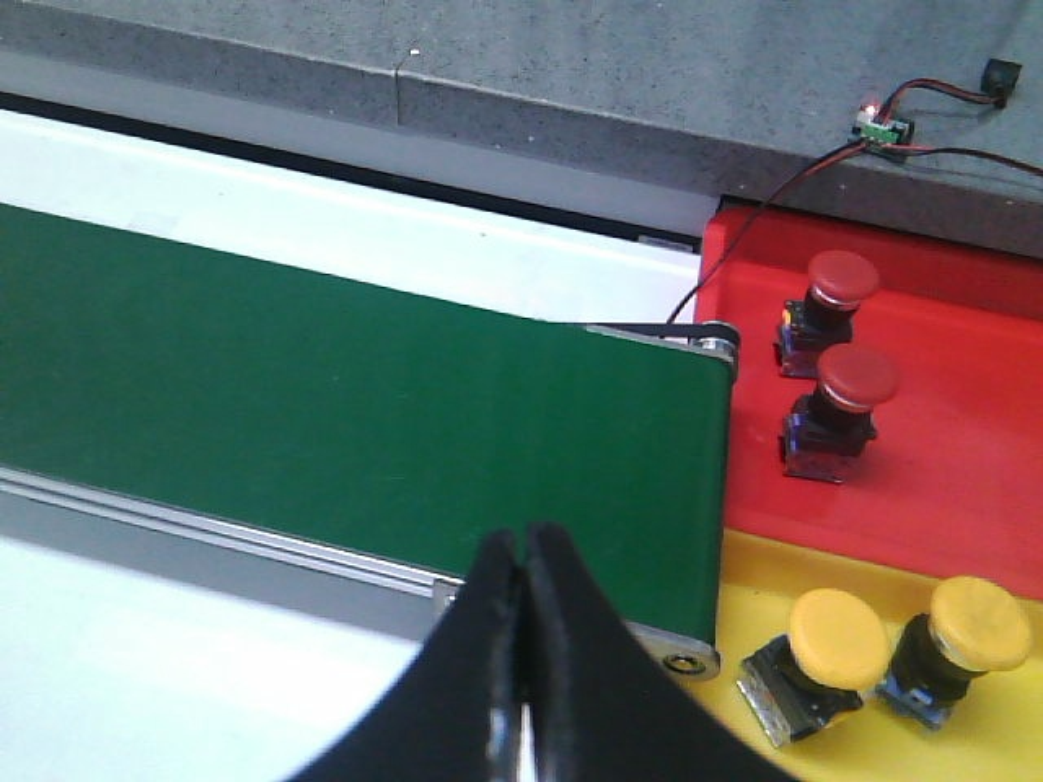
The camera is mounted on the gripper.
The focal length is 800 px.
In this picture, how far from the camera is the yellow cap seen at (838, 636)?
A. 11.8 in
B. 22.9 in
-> A
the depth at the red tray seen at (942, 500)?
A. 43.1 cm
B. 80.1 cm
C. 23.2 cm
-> A
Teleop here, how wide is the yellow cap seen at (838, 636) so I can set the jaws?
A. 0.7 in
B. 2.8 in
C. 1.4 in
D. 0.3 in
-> C
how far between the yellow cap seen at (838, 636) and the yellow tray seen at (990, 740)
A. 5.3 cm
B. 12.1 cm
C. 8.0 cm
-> B
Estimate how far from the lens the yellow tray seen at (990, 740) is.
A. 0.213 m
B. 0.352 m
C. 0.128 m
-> B
